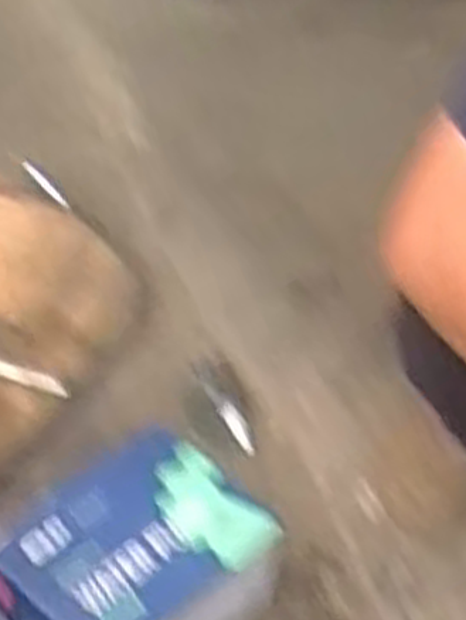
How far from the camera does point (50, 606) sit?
85.1 centimetres

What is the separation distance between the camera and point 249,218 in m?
1.434

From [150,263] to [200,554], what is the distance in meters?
0.532

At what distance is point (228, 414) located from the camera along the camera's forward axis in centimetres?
117.5

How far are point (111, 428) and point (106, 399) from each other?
0.031 metres

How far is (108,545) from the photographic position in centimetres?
91.7

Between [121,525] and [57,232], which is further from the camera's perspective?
[57,232]

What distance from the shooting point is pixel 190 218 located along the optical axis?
1425mm

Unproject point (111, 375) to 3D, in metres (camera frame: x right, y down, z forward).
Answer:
(-0.135, 0.073, 1.207)

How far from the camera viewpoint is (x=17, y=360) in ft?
4.009

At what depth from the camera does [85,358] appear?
124.3cm

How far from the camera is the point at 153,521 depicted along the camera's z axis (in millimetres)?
931

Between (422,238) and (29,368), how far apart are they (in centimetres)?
63.8

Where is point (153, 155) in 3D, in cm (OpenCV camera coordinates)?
(-10.9, -21.3, 149.8)

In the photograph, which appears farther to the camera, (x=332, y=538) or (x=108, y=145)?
(x=108, y=145)

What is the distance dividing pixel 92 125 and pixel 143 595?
0.914 meters

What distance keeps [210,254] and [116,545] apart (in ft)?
1.814

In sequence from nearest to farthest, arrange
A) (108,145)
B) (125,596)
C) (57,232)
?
(125,596) < (57,232) < (108,145)

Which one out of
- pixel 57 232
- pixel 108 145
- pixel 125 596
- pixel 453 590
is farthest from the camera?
pixel 108 145

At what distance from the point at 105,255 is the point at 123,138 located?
1.066 feet

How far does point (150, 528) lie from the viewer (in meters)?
0.925

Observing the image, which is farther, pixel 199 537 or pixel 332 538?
pixel 332 538

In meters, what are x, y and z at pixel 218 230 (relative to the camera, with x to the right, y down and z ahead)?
(-0.019, -0.103, 1.411)
